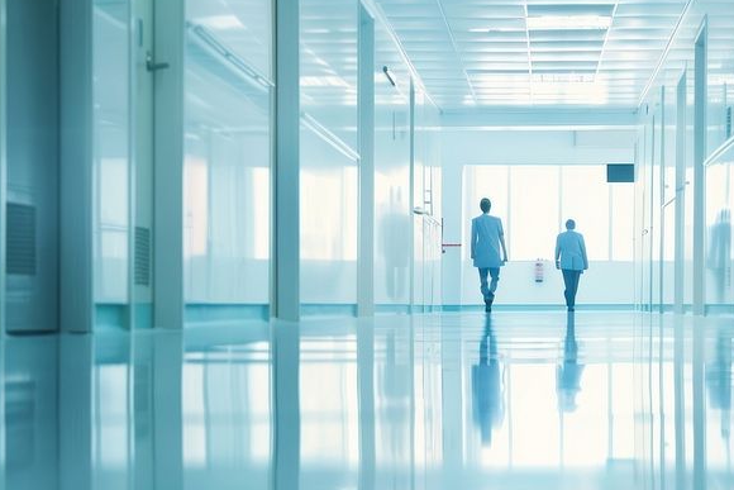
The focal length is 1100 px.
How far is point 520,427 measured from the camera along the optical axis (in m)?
1.77

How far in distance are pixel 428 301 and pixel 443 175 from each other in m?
5.73

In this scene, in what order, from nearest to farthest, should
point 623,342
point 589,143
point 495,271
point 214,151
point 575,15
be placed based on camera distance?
point 623,342 < point 214,151 < point 575,15 < point 495,271 < point 589,143

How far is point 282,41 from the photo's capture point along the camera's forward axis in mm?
9601

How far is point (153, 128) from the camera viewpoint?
267 inches

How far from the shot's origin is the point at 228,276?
7.92 metres

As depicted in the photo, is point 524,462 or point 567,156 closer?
point 524,462

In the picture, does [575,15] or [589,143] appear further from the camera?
[589,143]

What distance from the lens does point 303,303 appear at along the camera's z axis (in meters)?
9.87

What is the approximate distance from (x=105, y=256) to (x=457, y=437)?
14.9 feet

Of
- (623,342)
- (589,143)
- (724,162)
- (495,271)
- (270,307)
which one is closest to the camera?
(623,342)

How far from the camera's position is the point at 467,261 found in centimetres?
2485

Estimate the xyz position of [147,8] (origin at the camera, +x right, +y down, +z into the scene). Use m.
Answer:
(-1.28, -1.39, 6.73)

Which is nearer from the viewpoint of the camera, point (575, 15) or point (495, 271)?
point (575, 15)

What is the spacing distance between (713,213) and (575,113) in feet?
31.4

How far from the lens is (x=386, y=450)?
154 cm

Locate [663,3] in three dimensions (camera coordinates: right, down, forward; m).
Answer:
(3.54, -2.89, 13.05)

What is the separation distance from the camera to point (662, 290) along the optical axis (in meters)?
16.9

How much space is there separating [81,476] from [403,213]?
48.0ft

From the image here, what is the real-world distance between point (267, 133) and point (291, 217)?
878mm

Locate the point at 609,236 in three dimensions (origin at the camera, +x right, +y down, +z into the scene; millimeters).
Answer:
(5654, -217, 25375)

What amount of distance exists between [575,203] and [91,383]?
23.2 meters

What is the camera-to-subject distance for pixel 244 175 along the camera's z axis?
27.0 ft
